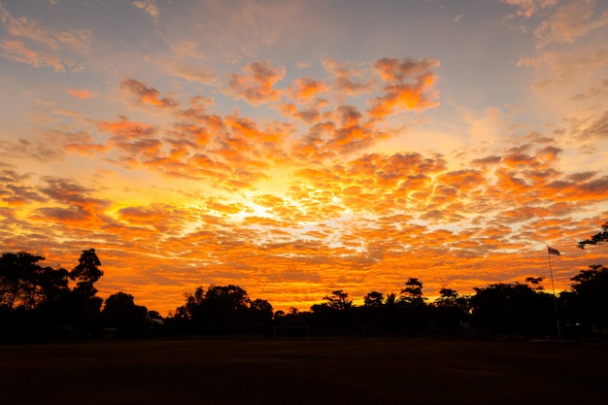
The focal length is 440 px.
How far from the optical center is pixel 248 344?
68.1m

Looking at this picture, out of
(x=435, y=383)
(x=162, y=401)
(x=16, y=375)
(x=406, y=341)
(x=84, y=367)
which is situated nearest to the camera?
(x=162, y=401)

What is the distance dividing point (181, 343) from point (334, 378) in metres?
57.5

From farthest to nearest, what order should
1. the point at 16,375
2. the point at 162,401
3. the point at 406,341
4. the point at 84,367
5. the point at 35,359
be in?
the point at 406,341
the point at 35,359
the point at 84,367
the point at 16,375
the point at 162,401

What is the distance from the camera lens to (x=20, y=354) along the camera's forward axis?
4316cm

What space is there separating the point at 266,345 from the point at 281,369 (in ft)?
128

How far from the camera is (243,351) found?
47.9m

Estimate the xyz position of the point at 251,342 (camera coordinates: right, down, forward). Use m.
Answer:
(-9.30, 24.56, 77.62)

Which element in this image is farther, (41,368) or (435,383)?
(41,368)

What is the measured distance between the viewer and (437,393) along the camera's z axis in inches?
673

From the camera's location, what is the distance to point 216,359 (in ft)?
113

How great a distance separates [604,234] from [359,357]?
3783 centimetres

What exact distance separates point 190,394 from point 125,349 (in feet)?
139

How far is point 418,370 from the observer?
25.4 m

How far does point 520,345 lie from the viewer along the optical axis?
199 feet

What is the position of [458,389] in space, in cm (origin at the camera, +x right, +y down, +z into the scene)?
(634, 767, 1809)

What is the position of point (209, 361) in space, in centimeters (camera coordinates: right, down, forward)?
(-695, 1169, 3244)

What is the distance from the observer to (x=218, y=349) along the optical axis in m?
52.7

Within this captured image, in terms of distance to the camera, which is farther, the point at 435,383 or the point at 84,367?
the point at 84,367

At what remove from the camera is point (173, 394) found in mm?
17094

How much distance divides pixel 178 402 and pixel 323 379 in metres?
8.33

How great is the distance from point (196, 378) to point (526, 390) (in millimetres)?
15090

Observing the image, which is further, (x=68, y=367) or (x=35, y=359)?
(x=35, y=359)
